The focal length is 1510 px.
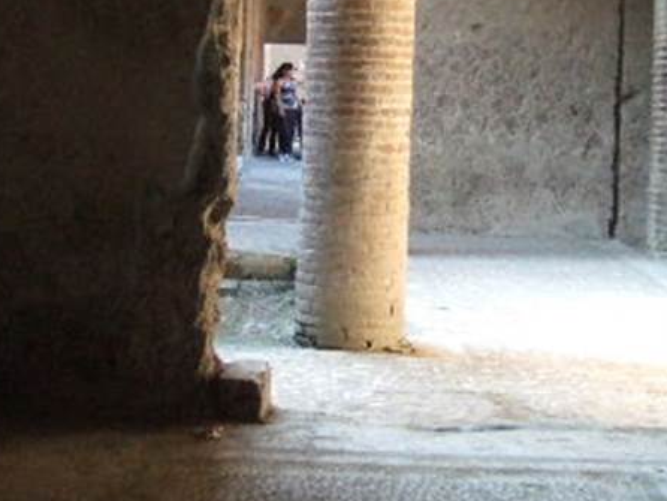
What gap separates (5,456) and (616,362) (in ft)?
13.4

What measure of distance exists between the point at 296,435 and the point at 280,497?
727mm

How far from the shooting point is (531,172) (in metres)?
13.4

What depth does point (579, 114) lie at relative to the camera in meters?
13.3

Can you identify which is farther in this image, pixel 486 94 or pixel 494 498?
pixel 486 94

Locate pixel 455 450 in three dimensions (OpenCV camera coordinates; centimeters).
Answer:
(34, 57, 430)

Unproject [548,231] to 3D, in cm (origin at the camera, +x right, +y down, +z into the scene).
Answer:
(191, -17, 1344)

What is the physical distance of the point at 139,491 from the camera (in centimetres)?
373

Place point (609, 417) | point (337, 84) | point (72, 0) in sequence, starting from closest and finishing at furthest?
1. point (72, 0)
2. point (609, 417)
3. point (337, 84)

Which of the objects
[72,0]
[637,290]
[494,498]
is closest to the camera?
[494,498]

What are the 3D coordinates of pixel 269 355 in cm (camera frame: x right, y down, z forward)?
(-32, 52, 753)

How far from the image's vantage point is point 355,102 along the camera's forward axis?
299 inches

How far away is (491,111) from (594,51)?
41.3 inches

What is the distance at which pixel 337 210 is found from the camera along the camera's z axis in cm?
773

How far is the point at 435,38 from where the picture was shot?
1332 centimetres

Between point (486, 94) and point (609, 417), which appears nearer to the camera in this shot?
point (609, 417)

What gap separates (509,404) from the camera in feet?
19.7

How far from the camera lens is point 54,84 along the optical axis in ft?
14.7

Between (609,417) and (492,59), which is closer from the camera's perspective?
(609,417)

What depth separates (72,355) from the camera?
179 inches

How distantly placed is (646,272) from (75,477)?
7.91 meters

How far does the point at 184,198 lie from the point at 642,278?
688cm

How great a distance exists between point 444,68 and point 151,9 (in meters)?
9.05
